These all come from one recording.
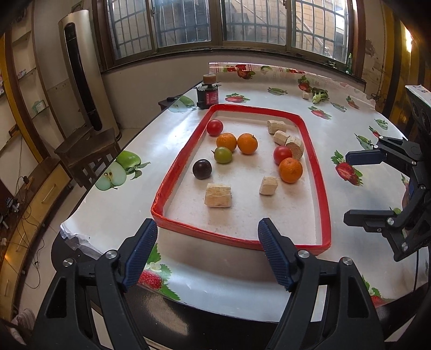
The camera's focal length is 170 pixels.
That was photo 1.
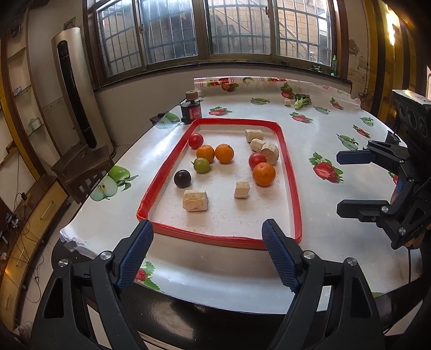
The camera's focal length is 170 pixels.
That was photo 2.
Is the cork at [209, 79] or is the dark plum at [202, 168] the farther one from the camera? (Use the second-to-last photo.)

the cork

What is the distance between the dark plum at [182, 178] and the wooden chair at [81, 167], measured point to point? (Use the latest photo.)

1.131 m

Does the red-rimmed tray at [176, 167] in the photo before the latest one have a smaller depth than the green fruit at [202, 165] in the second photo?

yep

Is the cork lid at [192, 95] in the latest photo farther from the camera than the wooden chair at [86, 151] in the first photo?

nope

